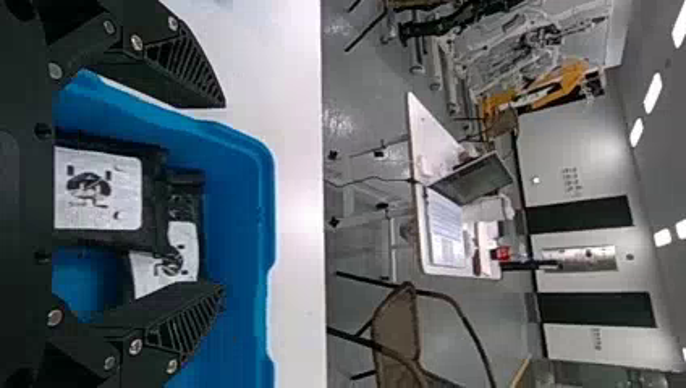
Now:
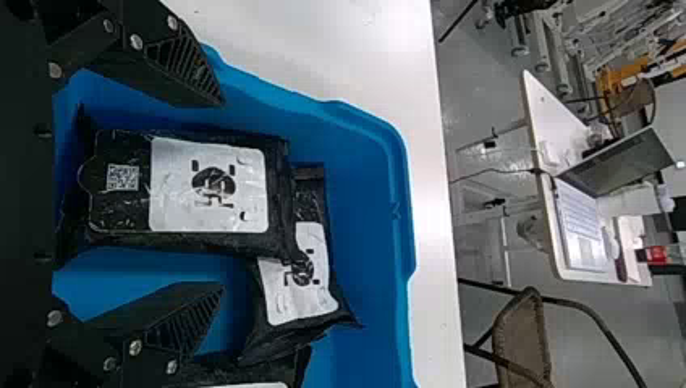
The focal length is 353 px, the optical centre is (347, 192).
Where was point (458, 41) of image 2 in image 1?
[363, 52]
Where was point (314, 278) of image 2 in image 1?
[183, 269]
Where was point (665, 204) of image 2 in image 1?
[508, 213]
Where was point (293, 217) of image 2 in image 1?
[167, 217]
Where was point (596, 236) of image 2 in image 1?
[457, 238]
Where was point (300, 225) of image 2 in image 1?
[172, 224]
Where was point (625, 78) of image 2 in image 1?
[501, 103]
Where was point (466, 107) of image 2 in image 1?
[367, 115]
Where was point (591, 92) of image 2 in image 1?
[474, 113]
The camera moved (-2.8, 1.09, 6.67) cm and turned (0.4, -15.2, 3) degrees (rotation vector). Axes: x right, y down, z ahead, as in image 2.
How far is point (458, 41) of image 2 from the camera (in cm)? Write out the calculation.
In image 1: (363, 52)
Lens distortion: small
Corrected for the turn = (363, 52) rotated by (-0.4, 15.2, -3) degrees = (452, 45)
Parallax in x = 452 - 458 = -6 px, too small to triangulate
Depth by eye ≈ 243.5 cm
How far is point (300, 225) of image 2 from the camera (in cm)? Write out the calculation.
In image 1: (172, 224)
Lens distortion: small
Corrected for the turn = (172, 224) rotated by (-0.4, 15.2, -3) degrees = (279, 230)
Parallax in x = 279 - 300 = -21 px
Pixels from centre = 279 - 347 = -68 px
Depth = (focal length * move right - pixels from centre * move ahead) / parallax = (353 * (-2.8) - (-68) * 6.67) / (-21) = (-988.4 - (-453.56)) / (-21) = -534.84 / (-21) = 25.5 cm
